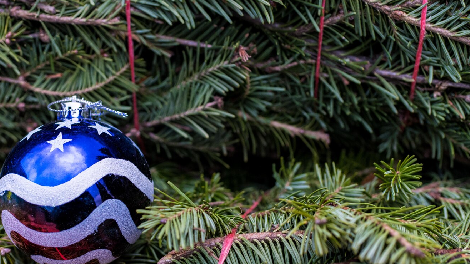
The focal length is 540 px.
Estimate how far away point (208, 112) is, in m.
0.346
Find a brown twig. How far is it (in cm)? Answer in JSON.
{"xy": [430, 28], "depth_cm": 30.8}
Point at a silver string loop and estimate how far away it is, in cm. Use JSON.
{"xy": [80, 108], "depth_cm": 30.8}
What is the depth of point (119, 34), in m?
0.343
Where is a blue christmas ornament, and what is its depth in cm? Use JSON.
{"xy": [74, 189], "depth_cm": 26.2}
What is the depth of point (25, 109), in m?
0.370
